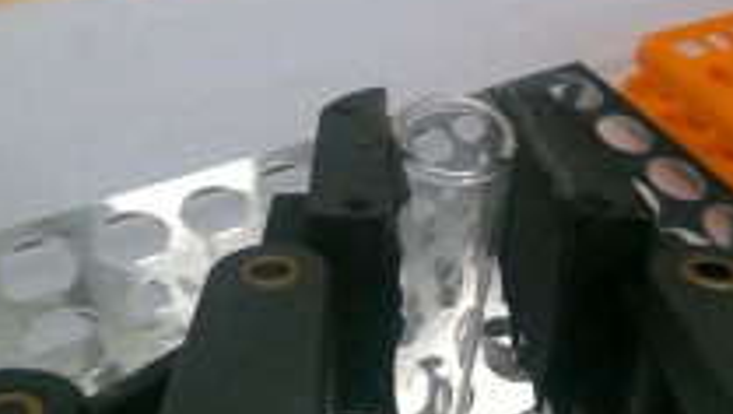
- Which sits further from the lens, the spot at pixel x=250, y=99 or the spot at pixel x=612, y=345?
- the spot at pixel x=250, y=99
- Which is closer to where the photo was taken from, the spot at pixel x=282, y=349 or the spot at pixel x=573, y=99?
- the spot at pixel x=282, y=349
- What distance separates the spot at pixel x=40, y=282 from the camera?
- 191 millimeters
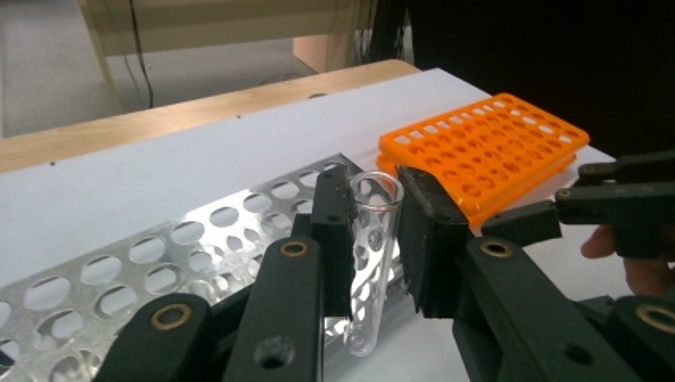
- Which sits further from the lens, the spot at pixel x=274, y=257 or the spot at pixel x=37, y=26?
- the spot at pixel x=37, y=26
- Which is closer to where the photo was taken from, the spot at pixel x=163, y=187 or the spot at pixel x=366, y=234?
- the spot at pixel x=366, y=234
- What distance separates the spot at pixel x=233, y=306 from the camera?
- 71 millimeters
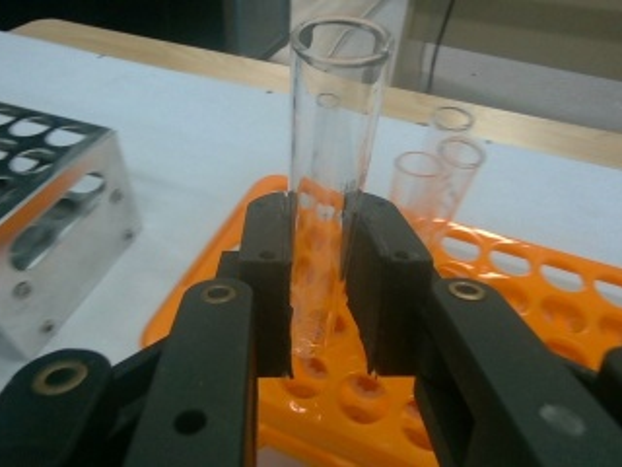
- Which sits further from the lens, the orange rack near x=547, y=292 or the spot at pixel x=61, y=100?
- the spot at pixel x=61, y=100
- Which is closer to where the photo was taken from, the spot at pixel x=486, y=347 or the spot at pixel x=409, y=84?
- the spot at pixel x=486, y=347
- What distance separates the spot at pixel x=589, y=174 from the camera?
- 338 millimeters
